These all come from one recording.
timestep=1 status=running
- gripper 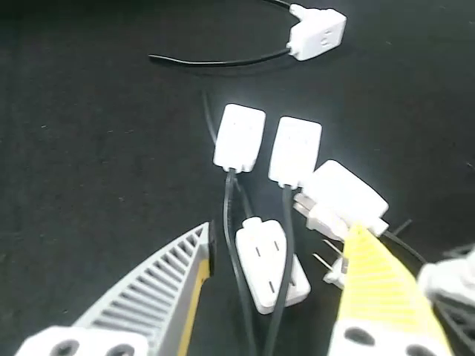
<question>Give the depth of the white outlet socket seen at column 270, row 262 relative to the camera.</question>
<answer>Close to 195 mm.</answer>
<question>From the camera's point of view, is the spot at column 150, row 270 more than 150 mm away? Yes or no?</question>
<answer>No.</answer>
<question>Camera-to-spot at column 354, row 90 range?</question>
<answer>Close to 295 mm.</answer>
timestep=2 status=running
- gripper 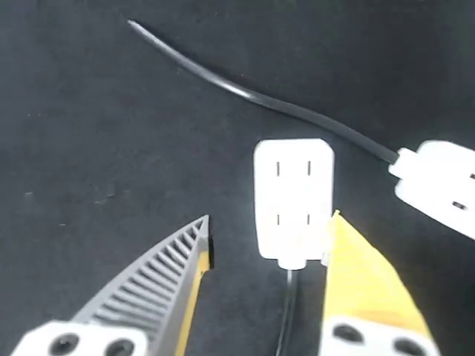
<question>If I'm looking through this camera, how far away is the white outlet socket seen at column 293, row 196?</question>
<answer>About 132 mm from the camera.</answer>
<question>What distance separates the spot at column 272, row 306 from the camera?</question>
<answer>Estimated at 166 mm.</answer>
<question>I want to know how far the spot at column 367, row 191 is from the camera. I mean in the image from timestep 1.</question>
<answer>It's roughly 226 mm from the lens.</answer>
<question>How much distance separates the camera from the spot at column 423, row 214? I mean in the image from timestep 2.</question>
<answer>I'd estimate 149 mm.</answer>
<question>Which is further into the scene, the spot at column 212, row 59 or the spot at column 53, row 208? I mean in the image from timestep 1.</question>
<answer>Probably the spot at column 212, row 59.</answer>
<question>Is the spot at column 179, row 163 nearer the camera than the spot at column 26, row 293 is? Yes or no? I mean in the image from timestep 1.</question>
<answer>No.</answer>
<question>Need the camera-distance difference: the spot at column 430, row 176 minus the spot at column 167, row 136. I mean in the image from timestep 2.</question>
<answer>Depth difference is -29 mm.</answer>
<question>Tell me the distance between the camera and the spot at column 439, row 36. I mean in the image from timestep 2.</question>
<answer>I'd say 138 mm.</answer>
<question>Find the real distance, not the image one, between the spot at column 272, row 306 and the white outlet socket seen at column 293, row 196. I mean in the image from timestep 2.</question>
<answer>My estimate is 66 mm.</answer>
